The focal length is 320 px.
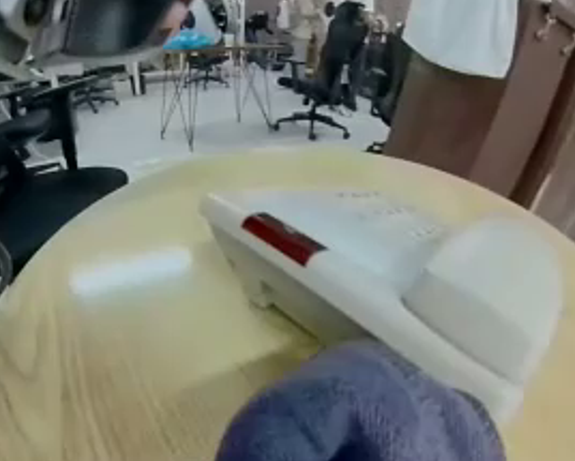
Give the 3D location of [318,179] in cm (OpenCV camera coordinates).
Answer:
(3.4, -5.7, 36.3)

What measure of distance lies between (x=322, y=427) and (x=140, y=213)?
0.249m

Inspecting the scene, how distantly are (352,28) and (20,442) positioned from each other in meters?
2.897

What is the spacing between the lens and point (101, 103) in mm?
3589

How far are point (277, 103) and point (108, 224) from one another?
3624mm

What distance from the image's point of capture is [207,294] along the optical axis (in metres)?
0.193

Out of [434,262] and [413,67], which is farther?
[413,67]

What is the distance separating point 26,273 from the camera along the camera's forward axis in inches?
7.56

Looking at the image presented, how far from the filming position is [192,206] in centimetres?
28.4

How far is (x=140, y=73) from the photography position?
4099 millimetres

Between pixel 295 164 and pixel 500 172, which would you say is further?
pixel 500 172

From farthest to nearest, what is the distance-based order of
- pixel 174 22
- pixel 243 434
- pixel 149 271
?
pixel 149 271 > pixel 174 22 > pixel 243 434

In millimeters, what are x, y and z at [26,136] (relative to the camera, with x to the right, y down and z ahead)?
(-1315, -559, 1384)

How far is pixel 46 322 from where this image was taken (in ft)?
0.517

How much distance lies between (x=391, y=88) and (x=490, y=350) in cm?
241.8

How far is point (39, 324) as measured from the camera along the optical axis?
156mm

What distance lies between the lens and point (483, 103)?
0.717 meters

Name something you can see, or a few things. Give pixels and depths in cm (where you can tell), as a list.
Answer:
- cloth (357,427): 7.8 cm
- phone (370,262)
